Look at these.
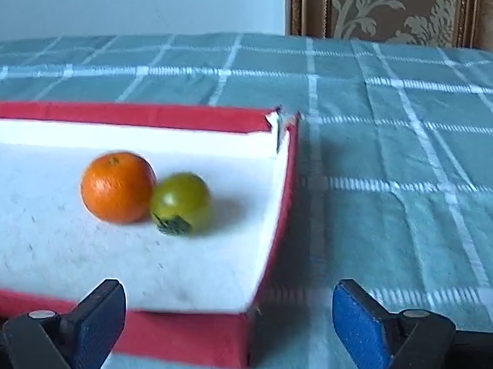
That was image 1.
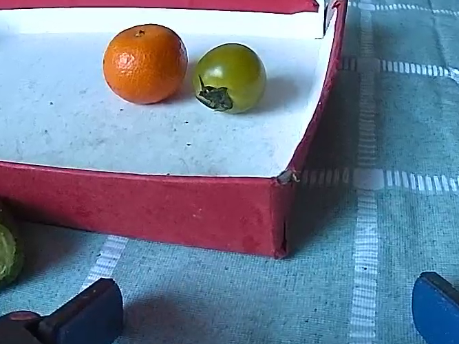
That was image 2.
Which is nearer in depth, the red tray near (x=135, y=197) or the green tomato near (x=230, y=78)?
red tray
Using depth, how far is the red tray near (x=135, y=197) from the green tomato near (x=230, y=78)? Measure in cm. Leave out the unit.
8.8
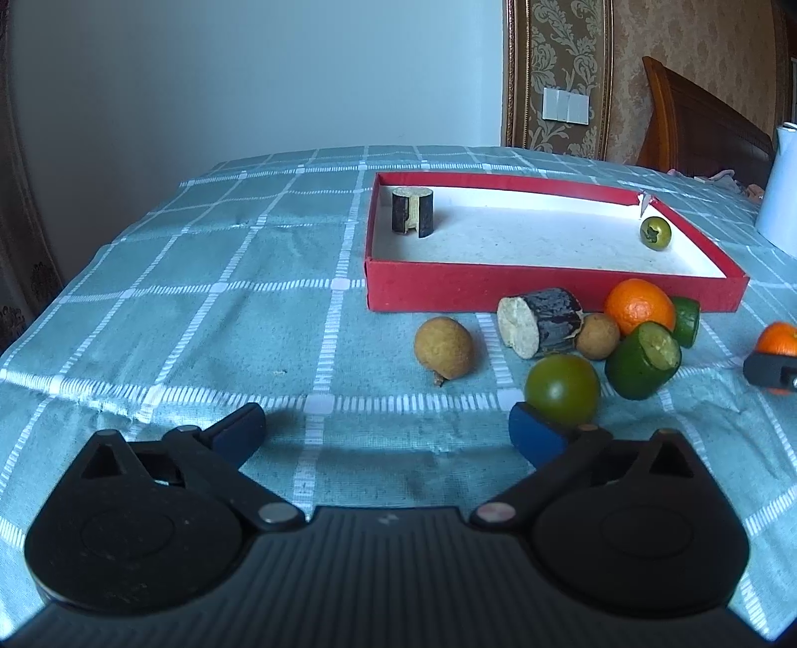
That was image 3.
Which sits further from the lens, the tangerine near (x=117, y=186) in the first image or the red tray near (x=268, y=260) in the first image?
tangerine
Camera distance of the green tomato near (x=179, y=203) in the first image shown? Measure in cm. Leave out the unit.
24.7
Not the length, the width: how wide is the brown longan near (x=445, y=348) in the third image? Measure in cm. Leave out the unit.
2.6
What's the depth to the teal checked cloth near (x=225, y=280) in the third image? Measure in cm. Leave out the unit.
25.3
